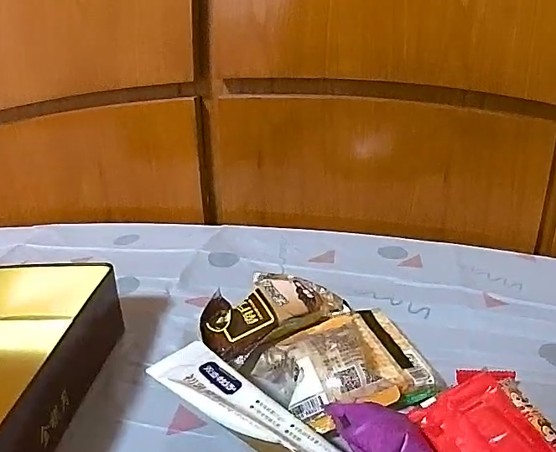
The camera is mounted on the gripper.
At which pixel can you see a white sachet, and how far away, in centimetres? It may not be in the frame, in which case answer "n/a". (216, 387), 29.6 centimetres
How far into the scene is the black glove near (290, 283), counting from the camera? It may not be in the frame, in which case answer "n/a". n/a
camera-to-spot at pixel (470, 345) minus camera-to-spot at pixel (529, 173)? approximately -14.7 centimetres
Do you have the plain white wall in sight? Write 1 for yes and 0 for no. 0
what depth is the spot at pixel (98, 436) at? approximately 28.9 centimetres
